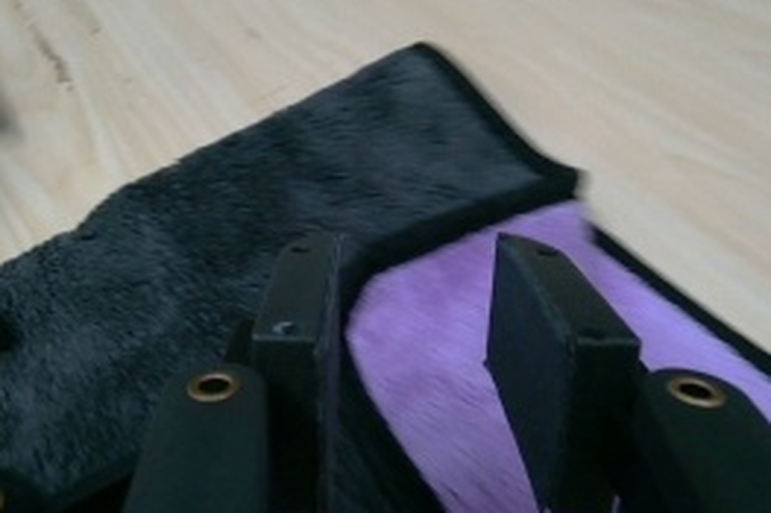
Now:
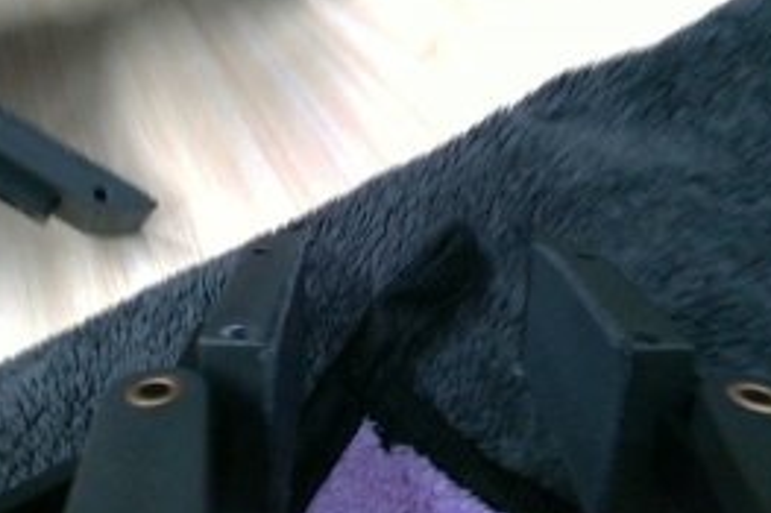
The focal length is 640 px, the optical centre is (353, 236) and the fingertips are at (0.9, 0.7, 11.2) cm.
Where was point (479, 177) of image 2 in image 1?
[21, 281]
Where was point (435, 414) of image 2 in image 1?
out of view
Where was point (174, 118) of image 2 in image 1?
out of view
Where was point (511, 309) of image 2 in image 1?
[34, 368]
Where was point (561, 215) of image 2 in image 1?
[69, 305]
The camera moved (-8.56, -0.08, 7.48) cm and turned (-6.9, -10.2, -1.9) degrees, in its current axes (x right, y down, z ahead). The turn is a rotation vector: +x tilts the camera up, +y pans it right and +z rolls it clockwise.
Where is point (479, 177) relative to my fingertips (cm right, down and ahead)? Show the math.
Same point in image 1: (21, 281)
Lens distortion: small
Corrected for the turn = (21, 281) rotated by (6.9, 10.2, 1.9) degrees = (155, 195)
Shift in x = 155 - 479 = -324 px
Pixels from centre = 155 - 353 = -198 px
Depth = (focal length * move right - pixels from centre * move ahead) / shift = (640 * (-8.56) - (-198) * 7.48) / (-324) = (-5478.4 - (-1481.04)) / (-324) = -3997.36 / (-324) = 12.3 cm
Right of the camera = (x - centre x) * depth / focal length = (479 - 353) * 12.3 / 640 = 2.4 cm
Down from the camera = (y - centre y) * depth / focal length = (177 - 236) * 12.3 / 640 = -1.1 cm
From the fingertips = (right, down, depth) - fingertips = (2.4, -1.1, 12.3) - (0.9, 0.7, 11.2) = (1.5, -1.8, 1.1) cm
Between the fingers? no
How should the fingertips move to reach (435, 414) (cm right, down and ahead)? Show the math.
Same point in image 1: out of view, so can't triangulate
Depth by eye ≈ 8.9 cm
Right of the camera = (x - centre x) * depth / focal length = (435 - 353) * 8.9 / 640 = 1.1 cm
Down from the camera = (y - centre y) * depth / focal length = (414 - 236) * 8.9 / 640 = 2.5 cm
From the fingertips = (right, down, depth) - fingertips = (1.1, 2.5, 8.9) - (0.9, 0.7, 11.2) = (0.2, 1.8, -2.3) cm
Between the fingers? maybe
